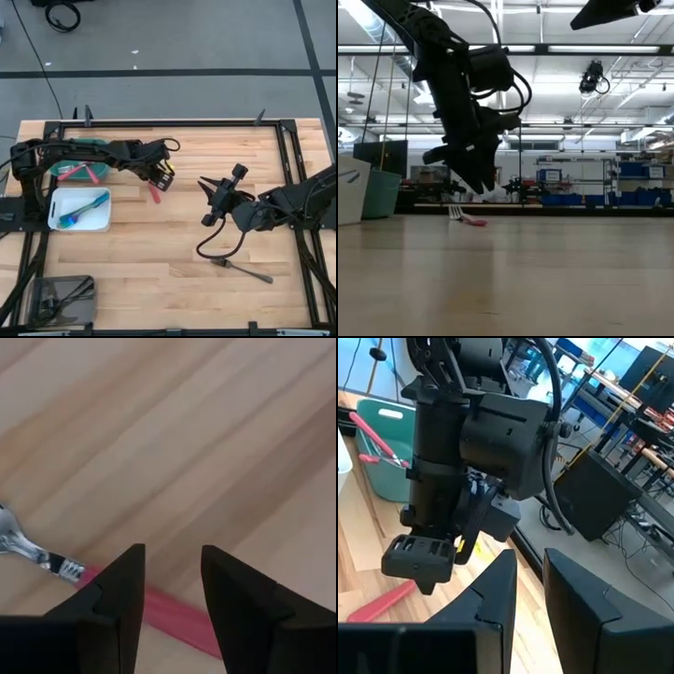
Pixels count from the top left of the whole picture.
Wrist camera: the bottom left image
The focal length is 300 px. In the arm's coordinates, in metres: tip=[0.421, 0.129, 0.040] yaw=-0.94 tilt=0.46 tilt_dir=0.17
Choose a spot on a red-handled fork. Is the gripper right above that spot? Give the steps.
Red-handled fork: pixel (8, 539)
Going straight down, the gripper lands at: (151, 551)
Gap right in the image ≈ -0.068 m
Gap up in the image ≈ 0.007 m
Image right, in the arm's axes = (cos(yaw), sin(yaw)) = (cos(-0.94), sin(-0.94)) = (0.590, -0.808)
Image up, in the arm's axes = (-sin(yaw), cos(yaw)) = (0.808, 0.590)
Move = gap right × image right + gap up × image up = -0.068 × (0.590, -0.808) + 0.007 × (0.808, 0.590) = (-0.034, 0.059) m
Target = tip + move = (0.421, 0.129) + (-0.034, 0.059) = (0.387, 0.188) m
Distance to move = √((-0.034)² + 0.059²) = 0.068 m
Lined up (within 0.02 m)? 0.068 ≥ 0.02, so no
